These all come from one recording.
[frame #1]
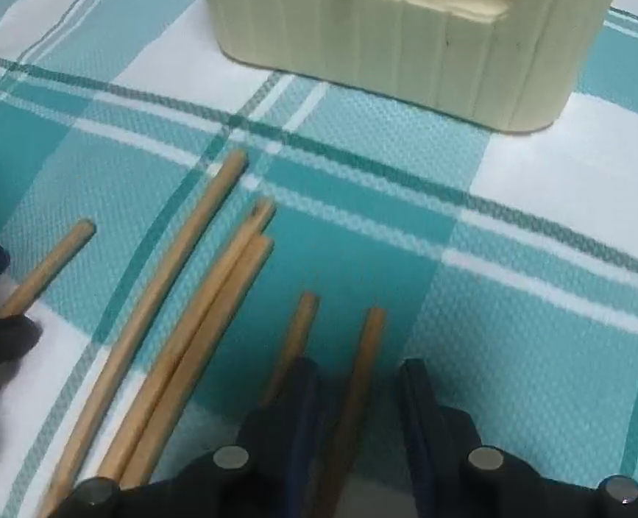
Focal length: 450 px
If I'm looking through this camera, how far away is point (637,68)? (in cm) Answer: around 17.0cm
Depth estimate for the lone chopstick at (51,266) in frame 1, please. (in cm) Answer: around 14.7cm
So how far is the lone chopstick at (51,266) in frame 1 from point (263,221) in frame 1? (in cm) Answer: around 8.3cm
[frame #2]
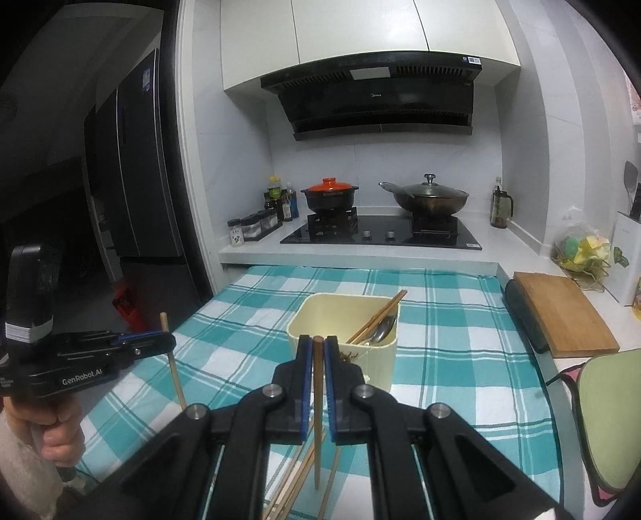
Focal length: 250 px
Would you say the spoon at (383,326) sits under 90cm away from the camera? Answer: yes
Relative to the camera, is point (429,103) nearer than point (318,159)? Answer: yes
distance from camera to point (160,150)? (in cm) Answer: around 76.6cm
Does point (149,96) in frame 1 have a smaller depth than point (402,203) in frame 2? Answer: yes
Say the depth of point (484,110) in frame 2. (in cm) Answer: around 79.4cm
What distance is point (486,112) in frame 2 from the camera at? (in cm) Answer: around 79.2cm
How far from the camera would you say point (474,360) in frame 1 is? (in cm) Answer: around 12.3cm
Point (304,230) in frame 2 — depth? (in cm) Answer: around 106.1cm
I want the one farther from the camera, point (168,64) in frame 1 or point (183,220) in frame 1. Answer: point (168,64) in frame 1
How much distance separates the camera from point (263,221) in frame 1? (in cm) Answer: around 14.6cm
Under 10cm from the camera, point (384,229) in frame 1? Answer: no
